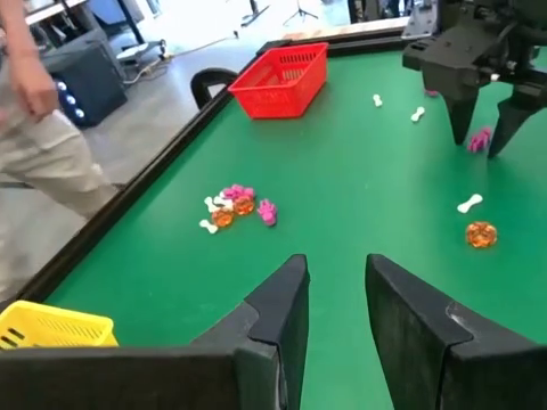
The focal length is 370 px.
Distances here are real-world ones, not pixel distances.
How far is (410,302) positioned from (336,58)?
69.0 centimetres

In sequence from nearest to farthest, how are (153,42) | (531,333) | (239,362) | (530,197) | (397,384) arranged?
(239,362), (397,384), (531,333), (530,197), (153,42)

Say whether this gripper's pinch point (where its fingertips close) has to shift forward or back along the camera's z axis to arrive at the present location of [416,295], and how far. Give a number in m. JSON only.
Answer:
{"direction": "back", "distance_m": 0.033}

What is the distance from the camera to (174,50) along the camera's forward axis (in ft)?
11.39

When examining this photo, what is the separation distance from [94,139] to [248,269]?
9.003ft

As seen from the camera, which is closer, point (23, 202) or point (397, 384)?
point (397, 384)

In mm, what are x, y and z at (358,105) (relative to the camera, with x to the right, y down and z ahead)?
(123, -144, 525)

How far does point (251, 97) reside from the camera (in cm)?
54.2

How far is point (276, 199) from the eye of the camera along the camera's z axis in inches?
16.34

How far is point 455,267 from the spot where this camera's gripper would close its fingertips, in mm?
216

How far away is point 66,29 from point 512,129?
3475mm

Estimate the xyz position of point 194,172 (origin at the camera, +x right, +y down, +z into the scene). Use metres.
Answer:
(-0.106, -0.044, 0.512)

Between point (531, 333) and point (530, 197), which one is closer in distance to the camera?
point (531, 333)

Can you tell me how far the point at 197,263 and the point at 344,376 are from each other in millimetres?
188

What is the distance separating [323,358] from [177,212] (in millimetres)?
264

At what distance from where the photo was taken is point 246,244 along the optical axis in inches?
14.69

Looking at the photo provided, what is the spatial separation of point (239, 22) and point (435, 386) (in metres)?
3.75

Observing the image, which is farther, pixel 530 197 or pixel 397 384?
pixel 530 197

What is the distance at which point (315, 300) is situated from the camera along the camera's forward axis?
298 mm

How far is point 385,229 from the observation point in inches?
13.10

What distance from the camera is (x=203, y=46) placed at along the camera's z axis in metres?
3.40

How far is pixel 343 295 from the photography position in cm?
29.4

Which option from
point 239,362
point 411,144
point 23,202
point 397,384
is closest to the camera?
point 239,362

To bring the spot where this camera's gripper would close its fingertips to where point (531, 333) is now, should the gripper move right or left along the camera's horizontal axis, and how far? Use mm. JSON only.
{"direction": "right", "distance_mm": 150}

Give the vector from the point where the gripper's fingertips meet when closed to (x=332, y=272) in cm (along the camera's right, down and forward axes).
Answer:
(3.2, 3.8, 20.6)

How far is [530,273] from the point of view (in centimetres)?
25.7

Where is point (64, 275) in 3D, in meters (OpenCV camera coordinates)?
(-0.227, 0.077, 0.419)
